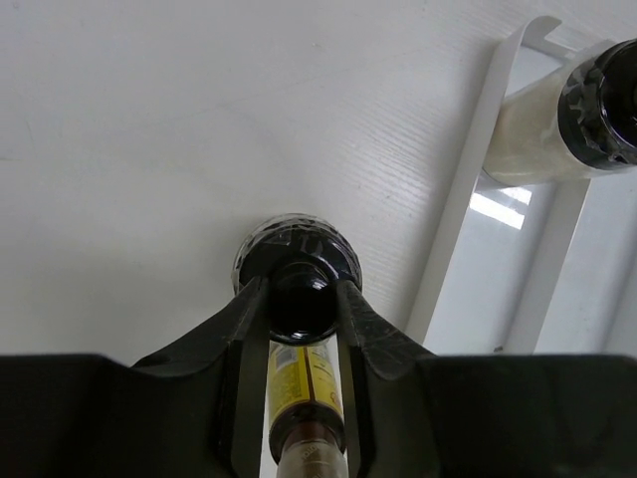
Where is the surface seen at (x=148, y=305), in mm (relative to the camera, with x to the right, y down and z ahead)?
(-121, 42, 271)

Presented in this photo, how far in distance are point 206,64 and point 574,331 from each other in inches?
13.15

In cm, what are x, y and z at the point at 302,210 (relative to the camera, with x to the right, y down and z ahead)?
(-1.4, -2.4, 27.5)

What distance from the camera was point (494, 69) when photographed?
10.68 inches

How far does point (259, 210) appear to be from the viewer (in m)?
0.272

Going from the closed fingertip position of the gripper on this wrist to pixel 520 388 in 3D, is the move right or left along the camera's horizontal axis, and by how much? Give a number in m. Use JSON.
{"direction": "right", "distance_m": 0.022}

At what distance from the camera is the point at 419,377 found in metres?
0.039

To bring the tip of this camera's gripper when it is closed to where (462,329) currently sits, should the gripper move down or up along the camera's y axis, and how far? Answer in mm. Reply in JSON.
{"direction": "down", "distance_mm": 47}

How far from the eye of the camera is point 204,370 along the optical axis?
64 millimetres

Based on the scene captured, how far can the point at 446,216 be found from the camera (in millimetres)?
278

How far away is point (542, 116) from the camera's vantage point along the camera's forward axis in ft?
0.670

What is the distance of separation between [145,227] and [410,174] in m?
0.189

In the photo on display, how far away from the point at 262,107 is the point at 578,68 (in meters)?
0.184

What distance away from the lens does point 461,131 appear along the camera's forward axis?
0.281 meters

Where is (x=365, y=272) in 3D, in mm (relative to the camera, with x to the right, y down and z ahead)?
(32, 20, 283)

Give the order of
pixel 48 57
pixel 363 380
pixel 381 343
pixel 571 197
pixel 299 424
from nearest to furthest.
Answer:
pixel 363 380, pixel 381 343, pixel 299 424, pixel 48 57, pixel 571 197

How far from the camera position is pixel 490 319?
0.956 ft

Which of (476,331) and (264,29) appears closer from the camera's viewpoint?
(264,29)

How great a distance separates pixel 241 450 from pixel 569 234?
27.4 cm

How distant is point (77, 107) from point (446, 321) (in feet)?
0.976

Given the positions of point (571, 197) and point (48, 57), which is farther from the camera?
point (571, 197)

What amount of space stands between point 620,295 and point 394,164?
8.04 inches

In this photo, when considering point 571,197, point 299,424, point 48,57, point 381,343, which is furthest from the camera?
point 571,197

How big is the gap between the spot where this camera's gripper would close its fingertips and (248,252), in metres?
0.033

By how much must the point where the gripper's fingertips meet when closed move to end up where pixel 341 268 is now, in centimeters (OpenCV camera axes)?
(1.4, -0.6, 1.5)

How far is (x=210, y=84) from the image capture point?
0.864ft

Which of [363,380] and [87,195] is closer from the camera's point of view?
[363,380]
